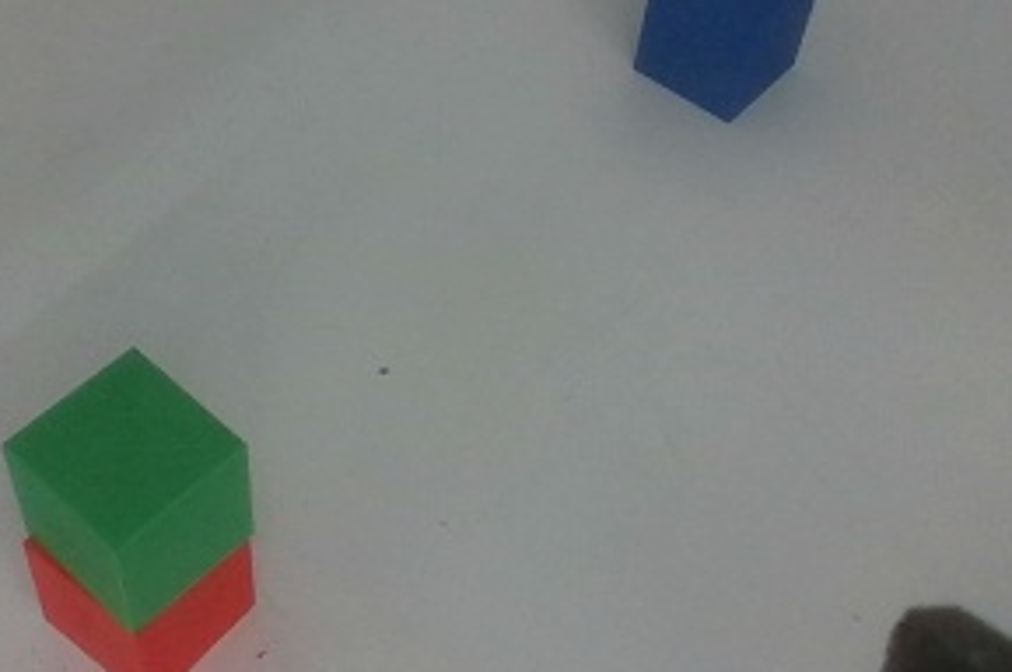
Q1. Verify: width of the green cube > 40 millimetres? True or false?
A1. true

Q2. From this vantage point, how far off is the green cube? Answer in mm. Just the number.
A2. 446

